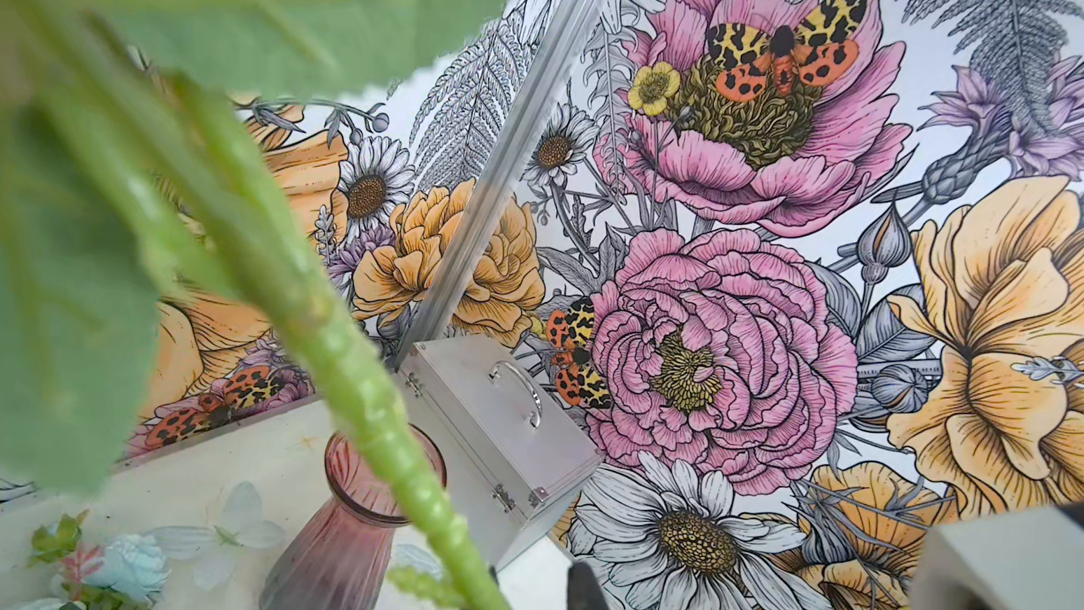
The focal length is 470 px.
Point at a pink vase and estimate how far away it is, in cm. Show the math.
Position in the image: (322, 584)
Opposite edges: (294, 538), (382, 579)
Apparent size = sqrt((382 - 294)^2 + (579 - 538)^2) = 97 px
Actual size: about 8.3 cm
Depth = focal length * actual size / apparent size = 470 * 8.3 / 97 = 40.2 cm
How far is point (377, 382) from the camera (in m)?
0.069
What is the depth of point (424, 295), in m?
0.781
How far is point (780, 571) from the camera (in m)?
0.620
